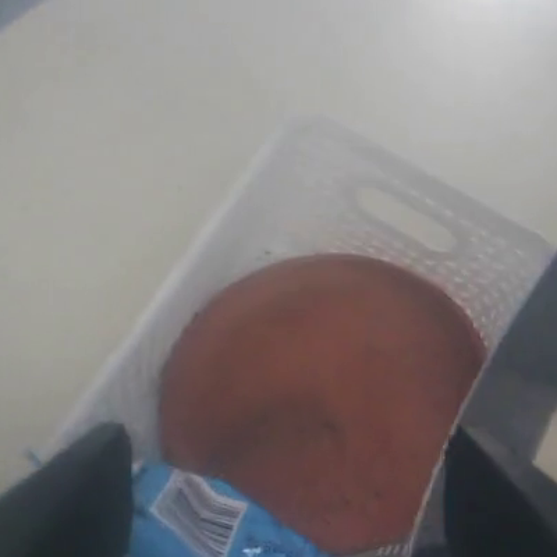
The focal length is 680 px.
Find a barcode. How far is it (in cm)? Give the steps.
Location: (204, 515)
Edges: (159, 495), (233, 536)
Size in pixels = √((233 − 159)² + (536 − 495)²) = 85 px
Physical size ≈ 2.7 cm
Depth = focal length × physical size ÷ size in pixels = 680 × 2.7 ÷ 85 = 21.6 cm
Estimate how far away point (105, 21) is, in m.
0.448
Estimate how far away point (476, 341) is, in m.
0.327
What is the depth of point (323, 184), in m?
0.419
